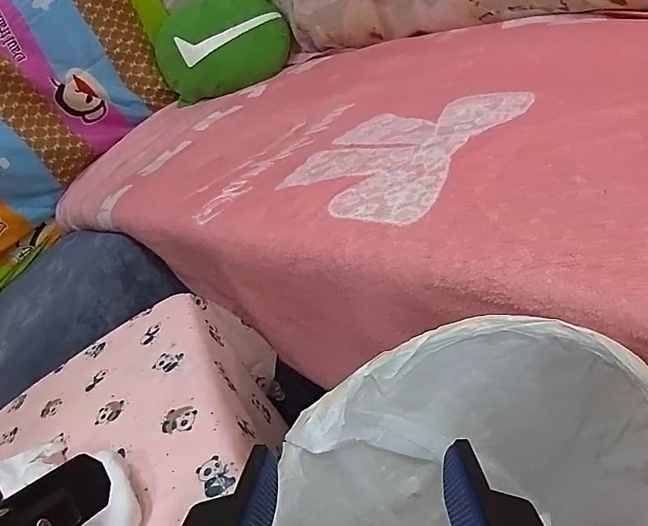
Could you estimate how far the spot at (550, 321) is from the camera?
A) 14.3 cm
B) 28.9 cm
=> B
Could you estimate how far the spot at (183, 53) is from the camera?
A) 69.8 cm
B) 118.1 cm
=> B
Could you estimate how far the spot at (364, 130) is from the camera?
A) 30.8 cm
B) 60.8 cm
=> B
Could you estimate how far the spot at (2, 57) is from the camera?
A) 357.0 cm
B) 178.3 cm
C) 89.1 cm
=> C
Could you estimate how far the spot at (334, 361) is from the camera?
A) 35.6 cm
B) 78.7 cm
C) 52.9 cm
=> C
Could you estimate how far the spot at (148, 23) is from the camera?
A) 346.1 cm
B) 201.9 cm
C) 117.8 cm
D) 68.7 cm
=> C
